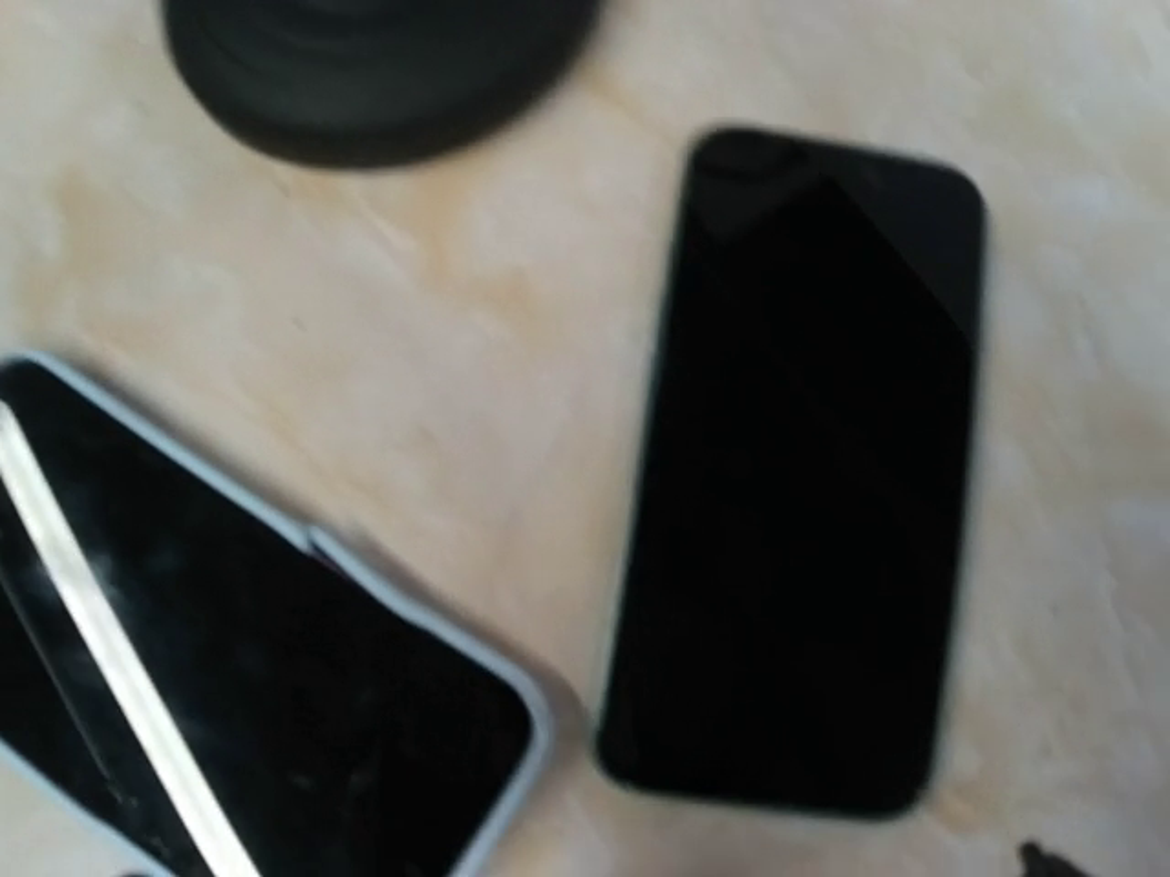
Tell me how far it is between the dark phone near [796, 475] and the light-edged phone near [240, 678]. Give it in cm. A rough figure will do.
Best guess: 12cm.

